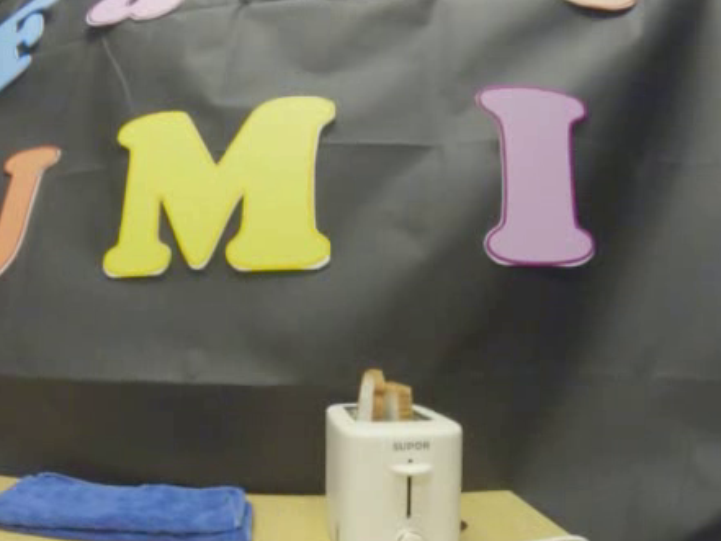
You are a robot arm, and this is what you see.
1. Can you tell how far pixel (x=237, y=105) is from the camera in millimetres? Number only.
809
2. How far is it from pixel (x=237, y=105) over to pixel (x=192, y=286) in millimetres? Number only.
344
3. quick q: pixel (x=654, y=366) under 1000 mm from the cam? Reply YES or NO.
YES.
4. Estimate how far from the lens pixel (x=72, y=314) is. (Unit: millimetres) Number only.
720
